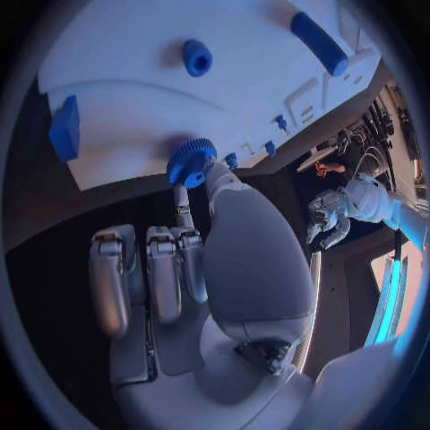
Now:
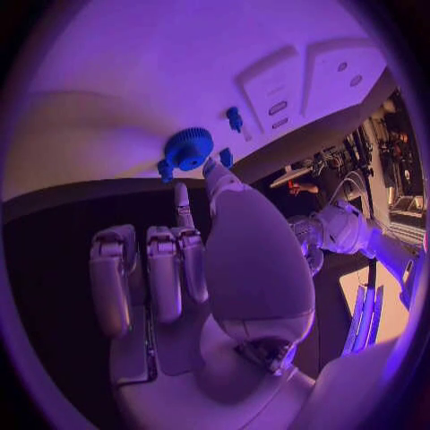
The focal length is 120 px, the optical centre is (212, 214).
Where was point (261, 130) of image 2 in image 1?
[295, 125]
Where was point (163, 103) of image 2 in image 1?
[247, 117]
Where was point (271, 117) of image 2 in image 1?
[302, 117]
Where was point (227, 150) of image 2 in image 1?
[271, 142]
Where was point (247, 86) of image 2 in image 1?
[291, 104]
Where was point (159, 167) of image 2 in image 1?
[228, 159]
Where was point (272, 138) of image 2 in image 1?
[302, 129]
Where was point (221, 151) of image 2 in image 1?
[267, 144]
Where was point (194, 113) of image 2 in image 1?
[260, 121]
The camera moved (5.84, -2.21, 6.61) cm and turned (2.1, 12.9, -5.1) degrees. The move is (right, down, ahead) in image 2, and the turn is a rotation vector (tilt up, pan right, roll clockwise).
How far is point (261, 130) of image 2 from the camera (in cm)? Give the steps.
Match in image 1: (295, 125)
Lens distortion: too large to triangulate
Depth by eye: about 15.4 cm
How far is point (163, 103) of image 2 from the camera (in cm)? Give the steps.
Match in image 1: (247, 117)
Lens distortion: too large to triangulate
Depth by eye: about 7.1 cm
